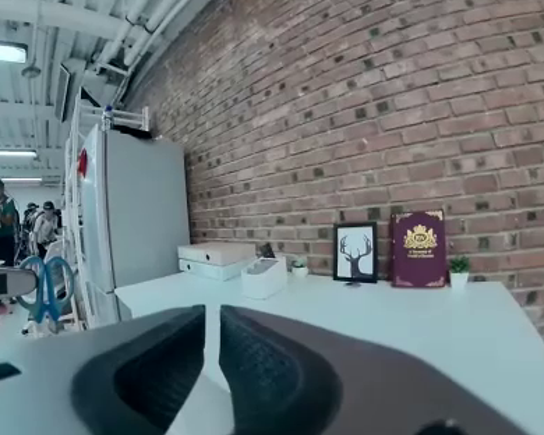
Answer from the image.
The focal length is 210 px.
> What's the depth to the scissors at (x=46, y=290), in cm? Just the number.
14
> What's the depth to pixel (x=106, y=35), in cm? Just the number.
111
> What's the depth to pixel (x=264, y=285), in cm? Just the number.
66
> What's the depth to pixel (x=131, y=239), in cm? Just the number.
91
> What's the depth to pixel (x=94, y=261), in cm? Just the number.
88
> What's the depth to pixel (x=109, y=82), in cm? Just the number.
161
